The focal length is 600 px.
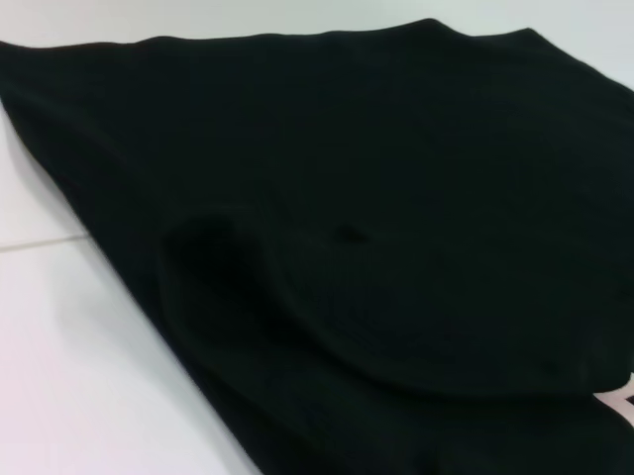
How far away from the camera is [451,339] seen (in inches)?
10.83

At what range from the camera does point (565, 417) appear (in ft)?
0.838

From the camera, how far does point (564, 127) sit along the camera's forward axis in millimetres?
480

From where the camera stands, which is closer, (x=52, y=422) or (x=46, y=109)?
(x=52, y=422)

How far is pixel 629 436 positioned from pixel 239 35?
1.337 ft

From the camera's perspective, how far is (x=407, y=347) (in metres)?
0.266

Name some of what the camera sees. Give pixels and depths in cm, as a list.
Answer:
- shirt (376,198): 35.8 cm

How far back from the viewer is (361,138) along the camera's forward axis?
0.410 m

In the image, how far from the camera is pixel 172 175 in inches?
13.14

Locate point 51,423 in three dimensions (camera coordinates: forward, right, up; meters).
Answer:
(0.214, -0.091, -0.064)

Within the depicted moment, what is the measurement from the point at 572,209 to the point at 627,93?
24.0cm

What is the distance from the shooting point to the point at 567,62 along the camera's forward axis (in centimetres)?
59.1

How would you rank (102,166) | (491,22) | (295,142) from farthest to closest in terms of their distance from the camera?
(491,22) → (295,142) → (102,166)

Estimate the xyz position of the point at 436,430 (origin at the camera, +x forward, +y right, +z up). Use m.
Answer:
(0.237, 0.049, -0.074)

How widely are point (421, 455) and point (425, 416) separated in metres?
0.020

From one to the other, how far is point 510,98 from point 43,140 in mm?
363

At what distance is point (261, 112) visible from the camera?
0.409 metres

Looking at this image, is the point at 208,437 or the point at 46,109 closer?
the point at 208,437
